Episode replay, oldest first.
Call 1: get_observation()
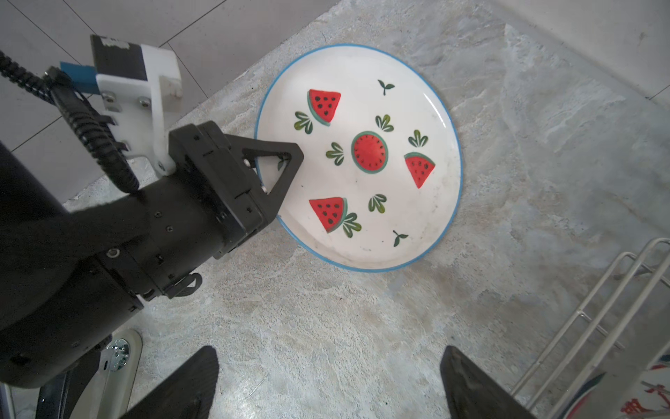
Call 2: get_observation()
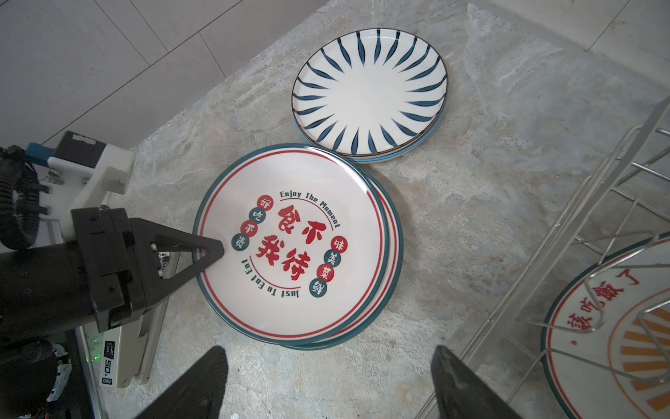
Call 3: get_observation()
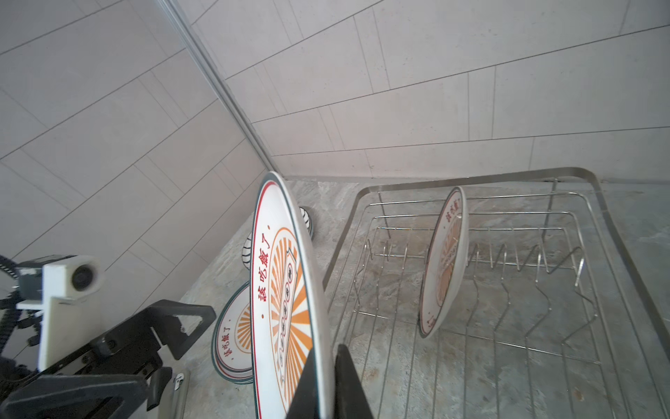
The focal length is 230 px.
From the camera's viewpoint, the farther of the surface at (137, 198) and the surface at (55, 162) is the surface at (137, 198).
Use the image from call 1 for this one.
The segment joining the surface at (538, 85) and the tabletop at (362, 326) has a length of 32 centimeters.
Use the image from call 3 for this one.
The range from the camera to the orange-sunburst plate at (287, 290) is 16 centimeters.
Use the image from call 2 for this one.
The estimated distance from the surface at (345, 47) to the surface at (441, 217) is 28 centimeters.
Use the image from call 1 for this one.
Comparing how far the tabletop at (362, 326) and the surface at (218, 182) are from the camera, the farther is the tabletop at (362, 326).
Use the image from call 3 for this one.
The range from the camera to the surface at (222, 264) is 68 centimeters.
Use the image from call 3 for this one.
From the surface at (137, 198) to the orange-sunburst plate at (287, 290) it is 66 centimeters.
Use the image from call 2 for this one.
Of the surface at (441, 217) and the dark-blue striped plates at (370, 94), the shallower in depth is the surface at (441, 217).
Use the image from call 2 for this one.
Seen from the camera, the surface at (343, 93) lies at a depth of 33 centimeters.
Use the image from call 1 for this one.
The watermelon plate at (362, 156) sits 24 centimeters from the camera.
